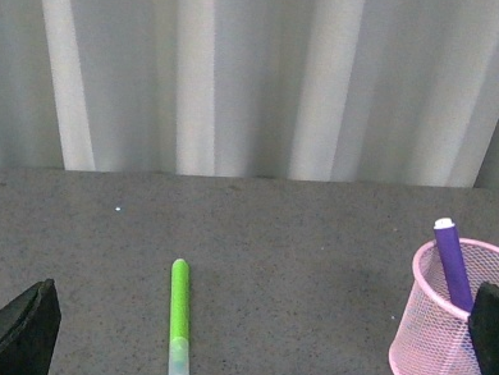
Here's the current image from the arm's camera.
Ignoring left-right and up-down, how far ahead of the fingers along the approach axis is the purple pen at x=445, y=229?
23.2cm
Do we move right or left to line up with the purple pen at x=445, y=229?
Right
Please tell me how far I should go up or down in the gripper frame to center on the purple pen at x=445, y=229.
Down 13.8cm
